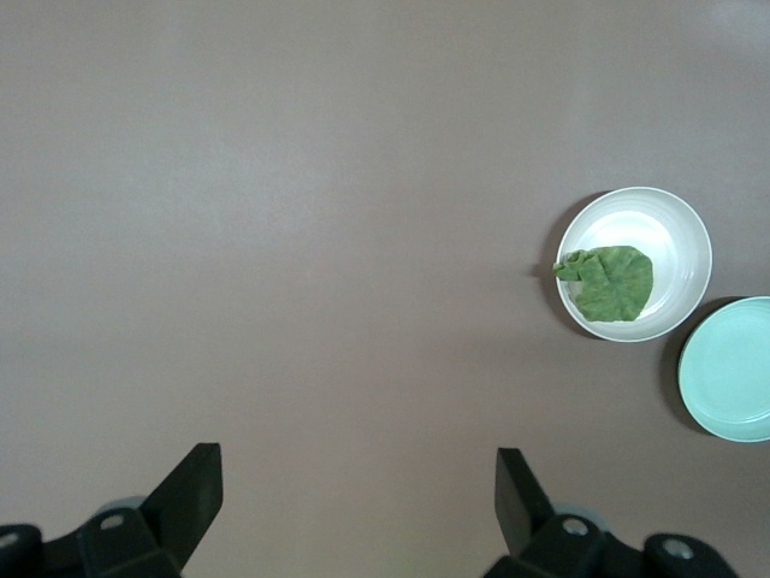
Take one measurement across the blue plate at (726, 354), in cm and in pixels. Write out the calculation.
Physical size: about 18.1 cm
Opposite edges: (724, 306), (724, 437)
Apparent size = 437 - 306 = 131 px
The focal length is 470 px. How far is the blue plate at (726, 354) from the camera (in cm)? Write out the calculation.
Depth = focal length * physical size / apparent size = 470 * 18.1 / 131 = 64.9 cm
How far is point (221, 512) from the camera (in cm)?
66.6
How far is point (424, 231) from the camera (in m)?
0.608
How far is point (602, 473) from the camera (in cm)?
65.5
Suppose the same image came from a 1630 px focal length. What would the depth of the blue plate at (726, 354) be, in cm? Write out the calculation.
Depth = focal length * physical size / apparent size = 1630 * 18.1 / 131 = 225.2 cm
